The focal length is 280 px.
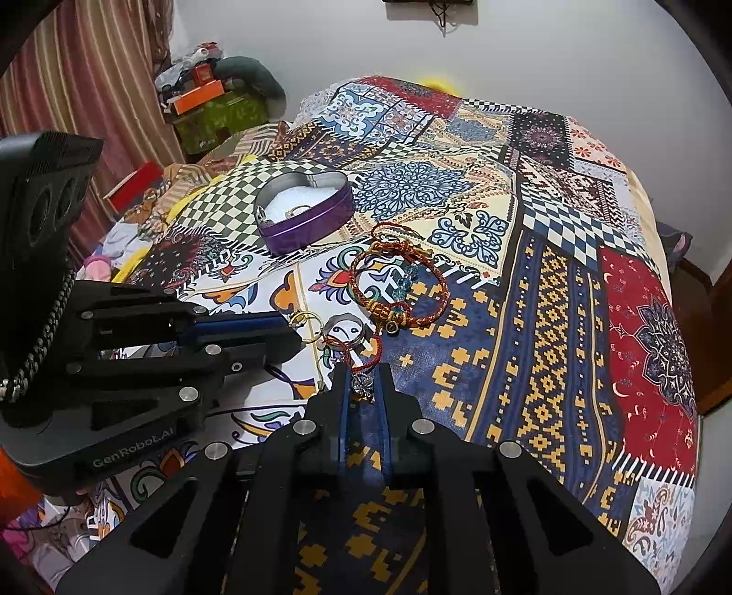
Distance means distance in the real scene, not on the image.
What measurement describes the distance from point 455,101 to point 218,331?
2.511 feet

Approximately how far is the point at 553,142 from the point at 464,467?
664 mm

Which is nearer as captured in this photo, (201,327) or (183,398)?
(183,398)

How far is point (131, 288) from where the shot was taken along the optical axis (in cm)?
11.8

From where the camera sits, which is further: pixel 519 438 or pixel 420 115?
pixel 420 115

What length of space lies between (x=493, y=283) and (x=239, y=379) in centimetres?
15.9

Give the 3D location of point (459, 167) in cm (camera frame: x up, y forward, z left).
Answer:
(15.9, 29.1, -12.1)

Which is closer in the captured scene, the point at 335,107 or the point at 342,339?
the point at 342,339

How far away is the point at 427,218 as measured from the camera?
201 millimetres

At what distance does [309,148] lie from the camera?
0.447m

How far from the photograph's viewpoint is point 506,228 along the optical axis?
189 mm

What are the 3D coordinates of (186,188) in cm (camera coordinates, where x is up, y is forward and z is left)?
(36.7, 73.4, 54.6)

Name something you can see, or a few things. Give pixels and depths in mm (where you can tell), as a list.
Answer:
- thin red cord bracelet (368, 359)
- silver ring (346, 327)
- small silver charm (364, 388): 124 mm
- striped curtain (69, 92)

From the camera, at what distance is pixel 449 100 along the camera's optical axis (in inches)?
22.28

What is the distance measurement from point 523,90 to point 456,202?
4.094 ft

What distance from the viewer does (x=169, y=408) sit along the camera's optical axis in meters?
0.071

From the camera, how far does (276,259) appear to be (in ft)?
0.827

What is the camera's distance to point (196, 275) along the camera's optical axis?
24.9 centimetres
